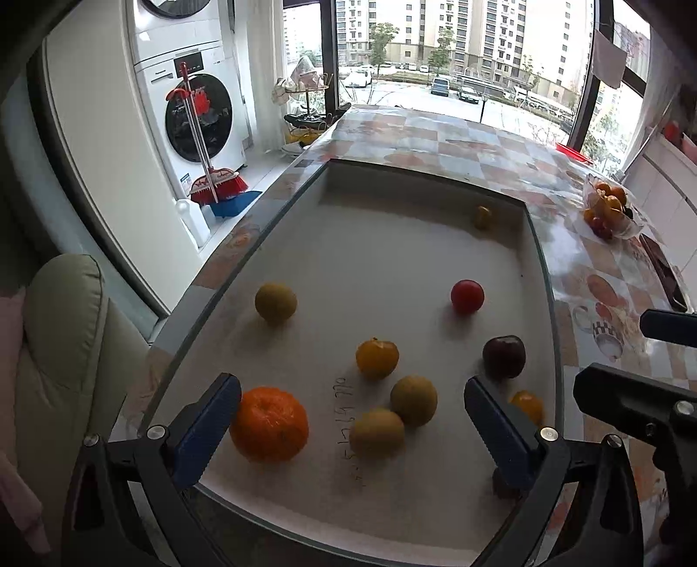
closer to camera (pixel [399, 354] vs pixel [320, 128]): pixel [399, 354]
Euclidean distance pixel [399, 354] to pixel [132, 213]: 83 cm
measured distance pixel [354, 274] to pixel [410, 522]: 16 cm
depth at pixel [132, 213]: 56 cm
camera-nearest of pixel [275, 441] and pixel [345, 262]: pixel [275, 441]
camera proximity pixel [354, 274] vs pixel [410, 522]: pixel [410, 522]
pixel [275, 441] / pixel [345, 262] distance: 14 cm
